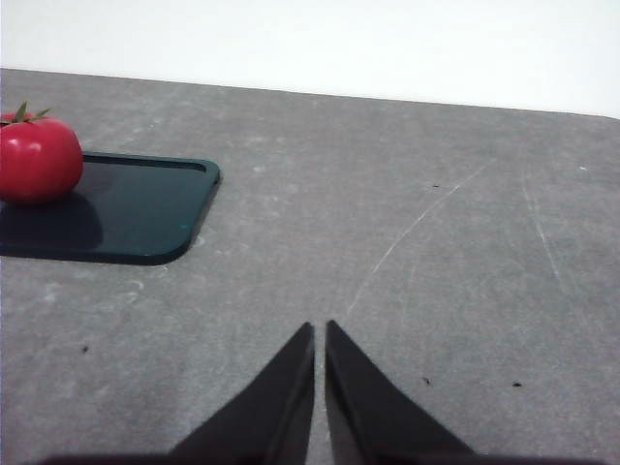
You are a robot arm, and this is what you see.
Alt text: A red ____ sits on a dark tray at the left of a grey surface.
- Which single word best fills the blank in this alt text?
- tomato
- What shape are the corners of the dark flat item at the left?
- The corners that can be seen are rounded.
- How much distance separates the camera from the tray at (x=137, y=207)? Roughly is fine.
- Roughly 0.37 meters.
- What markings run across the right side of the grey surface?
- Faint pale scratch lines
